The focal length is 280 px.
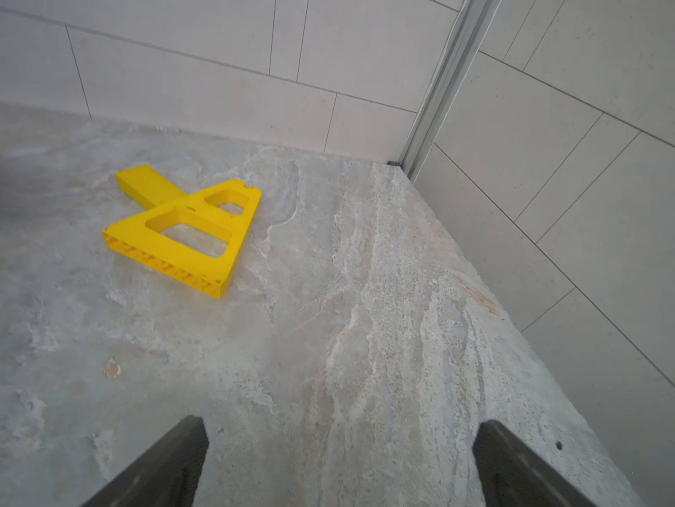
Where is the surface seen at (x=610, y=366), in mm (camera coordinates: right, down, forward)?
(243, 93, 245)

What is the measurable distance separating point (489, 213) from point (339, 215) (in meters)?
0.200

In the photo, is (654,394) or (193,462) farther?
(654,394)

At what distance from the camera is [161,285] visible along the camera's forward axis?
20.9 cm

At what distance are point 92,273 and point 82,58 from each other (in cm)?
27.3

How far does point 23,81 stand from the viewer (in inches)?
12.65

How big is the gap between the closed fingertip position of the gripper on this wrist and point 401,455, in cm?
10.5

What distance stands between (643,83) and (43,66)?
58.2 cm

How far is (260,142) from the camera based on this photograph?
1.452ft

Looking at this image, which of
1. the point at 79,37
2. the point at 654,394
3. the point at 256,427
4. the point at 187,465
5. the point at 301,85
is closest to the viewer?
the point at 187,465

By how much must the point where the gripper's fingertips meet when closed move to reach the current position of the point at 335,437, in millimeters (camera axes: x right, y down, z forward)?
(-3, 49, 75)

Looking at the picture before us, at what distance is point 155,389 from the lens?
0.531 ft

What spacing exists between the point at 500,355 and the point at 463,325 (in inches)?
1.46

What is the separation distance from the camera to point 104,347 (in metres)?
0.171

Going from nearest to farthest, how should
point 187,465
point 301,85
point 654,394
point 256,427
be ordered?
point 187,465 < point 256,427 < point 654,394 < point 301,85

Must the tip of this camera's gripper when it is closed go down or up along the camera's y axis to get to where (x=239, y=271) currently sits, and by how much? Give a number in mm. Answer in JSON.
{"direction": "up", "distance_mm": 40}

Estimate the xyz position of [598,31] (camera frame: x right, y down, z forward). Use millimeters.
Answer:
(246, -195, 271)

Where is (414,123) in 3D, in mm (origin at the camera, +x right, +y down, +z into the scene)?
(127, -200, 475)

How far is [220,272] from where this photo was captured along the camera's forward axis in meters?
0.211

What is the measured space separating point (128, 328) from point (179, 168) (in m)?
0.190

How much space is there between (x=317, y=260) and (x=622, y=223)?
0.270 meters

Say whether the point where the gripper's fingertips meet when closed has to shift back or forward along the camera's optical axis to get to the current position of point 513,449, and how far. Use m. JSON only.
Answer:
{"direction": "back", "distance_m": 0.019}

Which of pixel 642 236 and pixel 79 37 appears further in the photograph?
pixel 79 37

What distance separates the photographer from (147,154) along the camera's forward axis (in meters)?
0.318

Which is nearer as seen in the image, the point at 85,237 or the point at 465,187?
the point at 85,237

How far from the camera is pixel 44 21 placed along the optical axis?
11.85 inches

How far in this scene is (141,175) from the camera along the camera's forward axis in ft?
0.872
